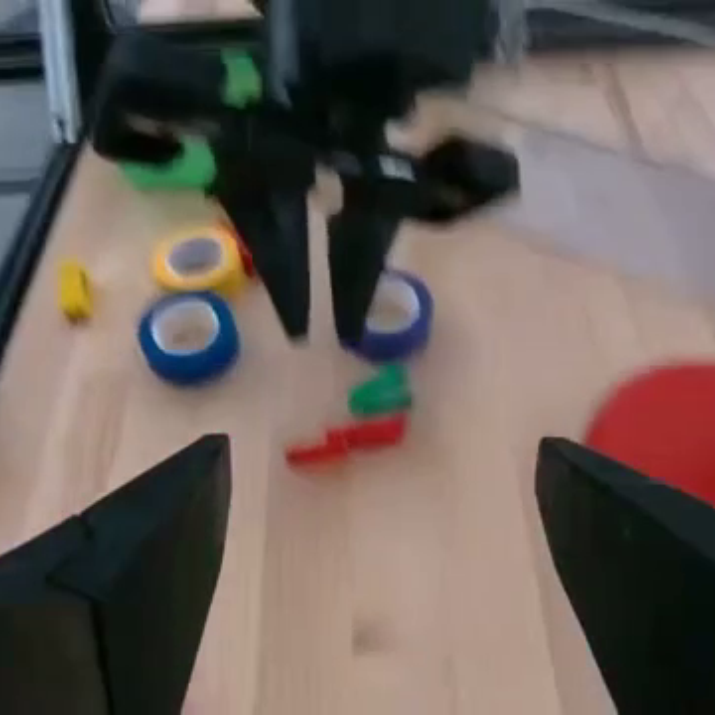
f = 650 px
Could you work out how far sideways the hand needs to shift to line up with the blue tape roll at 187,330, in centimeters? left 10.1
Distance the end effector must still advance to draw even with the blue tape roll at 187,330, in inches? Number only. 11.6
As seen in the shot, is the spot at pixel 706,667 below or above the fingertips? below
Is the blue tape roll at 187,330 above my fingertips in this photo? yes
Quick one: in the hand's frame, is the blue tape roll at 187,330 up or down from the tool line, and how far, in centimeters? down 7.4
